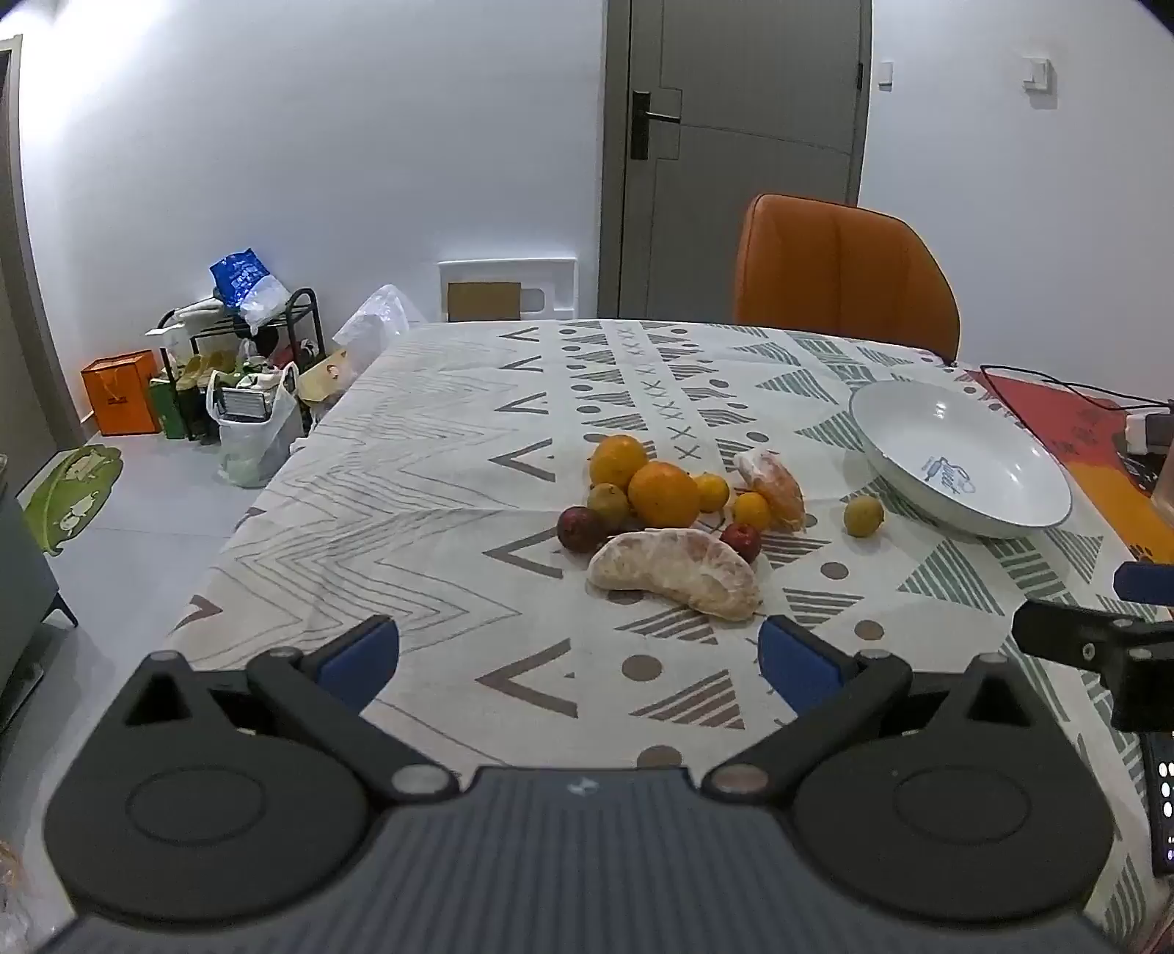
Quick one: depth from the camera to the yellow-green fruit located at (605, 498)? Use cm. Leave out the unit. 30.7
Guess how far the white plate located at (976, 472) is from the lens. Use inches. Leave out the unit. 14.7
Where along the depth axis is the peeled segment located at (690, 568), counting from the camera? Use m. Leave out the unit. 0.275
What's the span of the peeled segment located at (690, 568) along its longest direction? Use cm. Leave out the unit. 8.3
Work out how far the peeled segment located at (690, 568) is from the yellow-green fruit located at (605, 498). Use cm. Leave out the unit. 6.4
